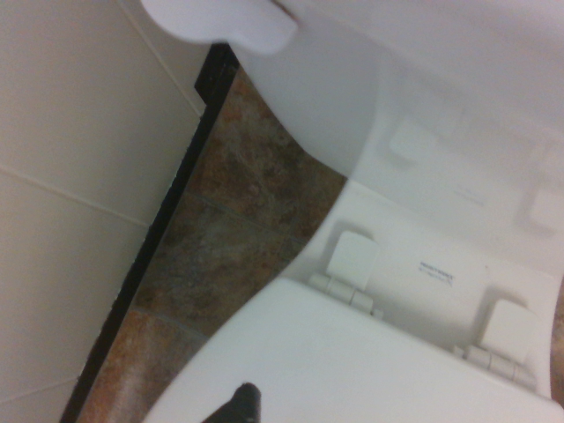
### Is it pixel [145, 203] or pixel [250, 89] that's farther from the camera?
pixel [250, 89]

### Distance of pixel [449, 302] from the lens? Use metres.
0.484 metres

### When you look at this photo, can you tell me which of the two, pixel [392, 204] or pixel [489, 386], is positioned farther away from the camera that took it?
pixel [392, 204]

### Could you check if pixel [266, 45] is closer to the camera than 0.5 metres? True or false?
true

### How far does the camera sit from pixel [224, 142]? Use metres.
0.937 metres

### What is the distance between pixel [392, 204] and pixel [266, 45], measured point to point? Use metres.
0.307 metres

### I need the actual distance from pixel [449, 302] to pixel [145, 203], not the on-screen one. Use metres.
0.455 metres

